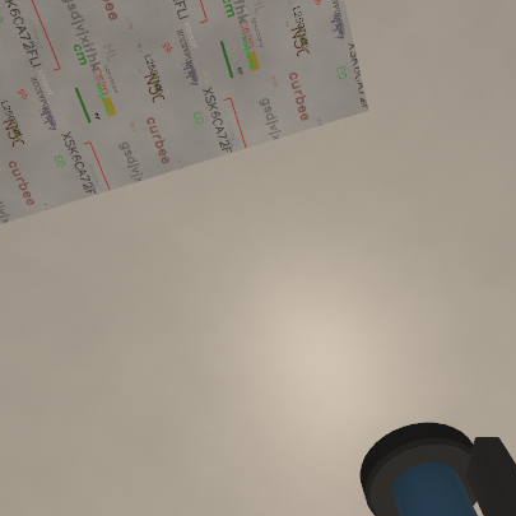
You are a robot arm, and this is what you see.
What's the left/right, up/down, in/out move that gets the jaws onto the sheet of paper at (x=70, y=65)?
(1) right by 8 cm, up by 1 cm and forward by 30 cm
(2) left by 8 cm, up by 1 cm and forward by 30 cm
(2)
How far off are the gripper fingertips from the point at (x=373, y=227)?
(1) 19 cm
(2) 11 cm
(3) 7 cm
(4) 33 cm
(4)
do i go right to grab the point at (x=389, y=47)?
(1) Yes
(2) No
(1)
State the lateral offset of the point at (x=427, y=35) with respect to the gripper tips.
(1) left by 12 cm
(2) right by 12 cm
(2)
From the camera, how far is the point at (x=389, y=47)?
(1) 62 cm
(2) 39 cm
(2)
